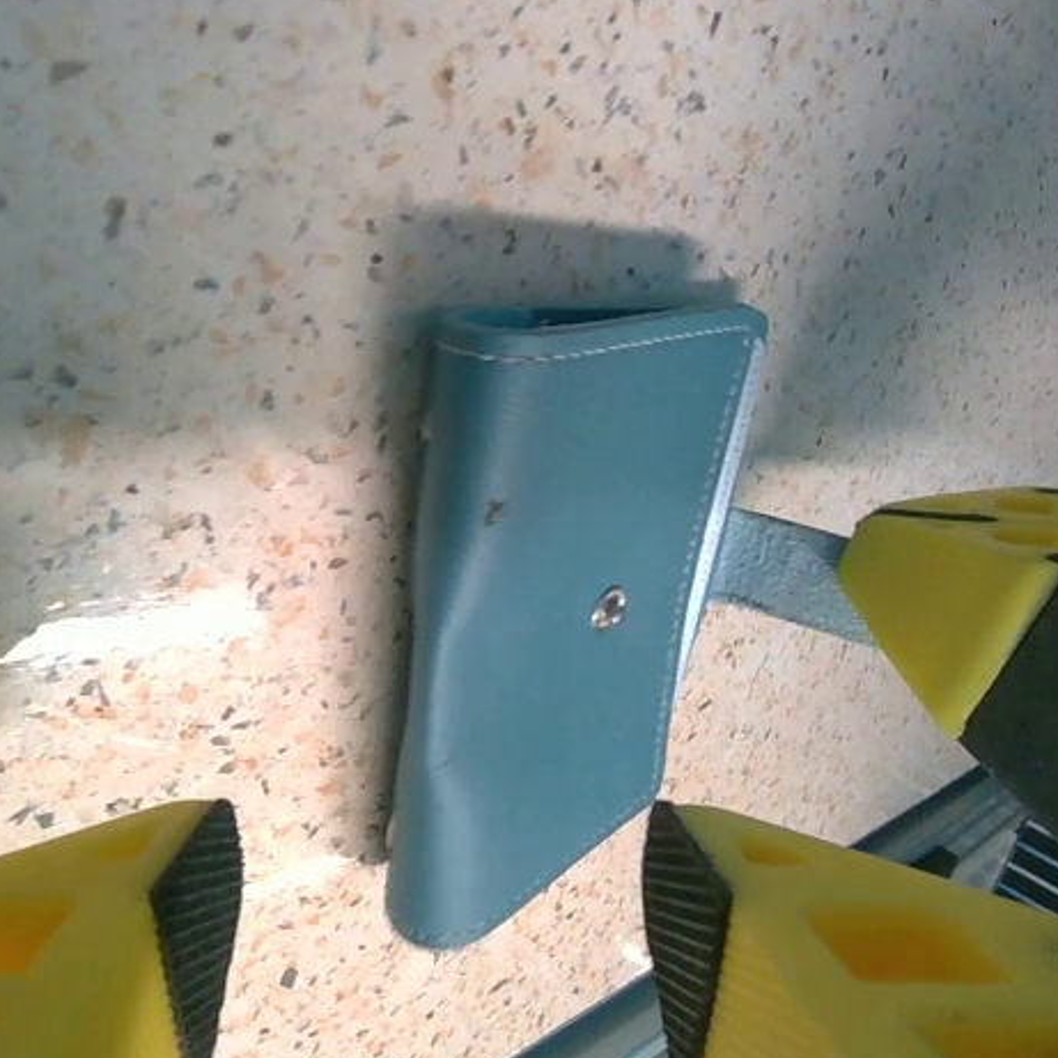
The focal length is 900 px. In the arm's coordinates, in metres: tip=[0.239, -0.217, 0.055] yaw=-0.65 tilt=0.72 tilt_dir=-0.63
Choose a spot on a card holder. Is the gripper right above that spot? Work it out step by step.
Card holder: pixel (568, 636)
Spot straight below the gripper: (223, 654)
Error right in the image ≈ 0.055 m
Error up in the image ≈ -0.012 m, after correcting for the viewing angle (in raw pixels, the point is above the landing spot)
Image right, in the arm's axes = (cos(yaw), sin(yaw)) = (cos(-0.65), sin(-0.65)) = (0.796, -0.605)
Image up, in the arm's axes = (-sin(yaw), cos(yaw)) = (0.605, 0.796)
Move = error right × image right + error up × image up = 0.055 × (0.796, -0.605) + (-0.012) × (0.605, 0.796) = (0.037, -0.043) m
New position = tip + move = (0.239, -0.217) + (0.037, -0.043) = (0.276, -0.260) m
Distance to move = √(0.037² + (-0.043)²) = 0.057 m
Lined up (within 0.02 m)? 0.057 ≥ 0.02, so no
